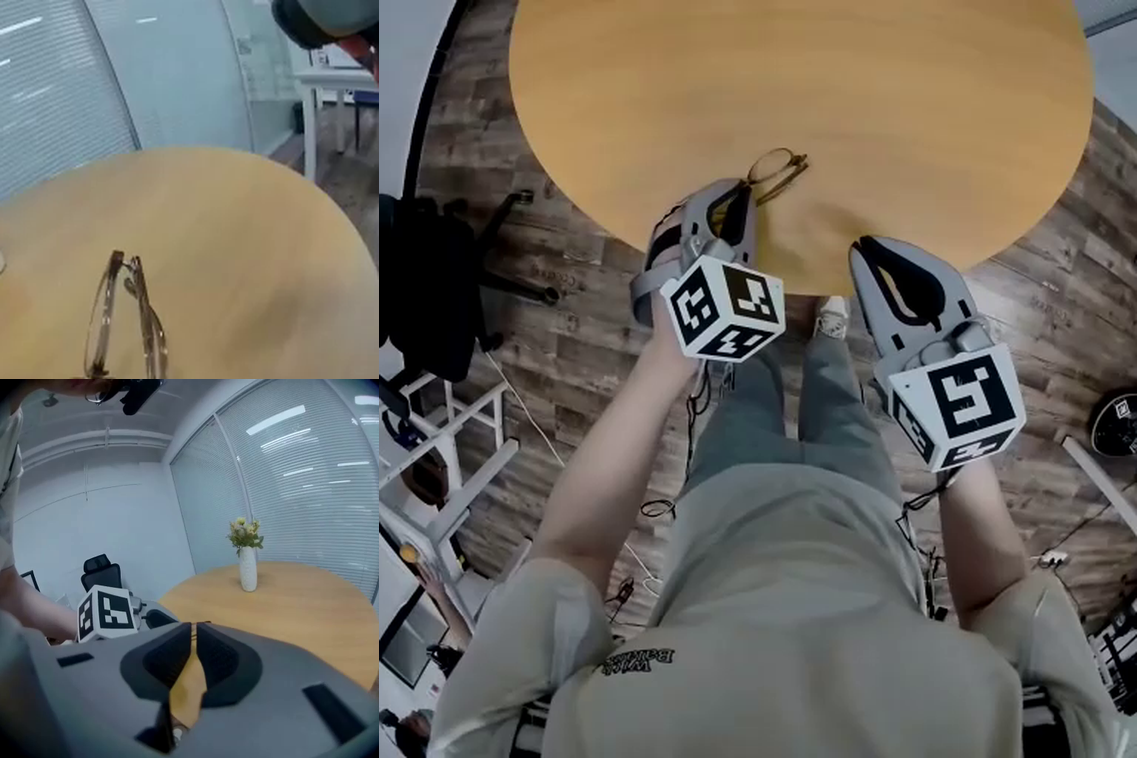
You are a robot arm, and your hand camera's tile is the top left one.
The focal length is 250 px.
The depth of pixel (x=109, y=126) is 115.1 centimetres.
Of pixel (x=50, y=326) and pixel (x=14, y=67), the shallower in depth is pixel (x=50, y=326).
Of pixel (x=216, y=49) and pixel (x=56, y=292), the one farther from the camera is pixel (x=216, y=49).
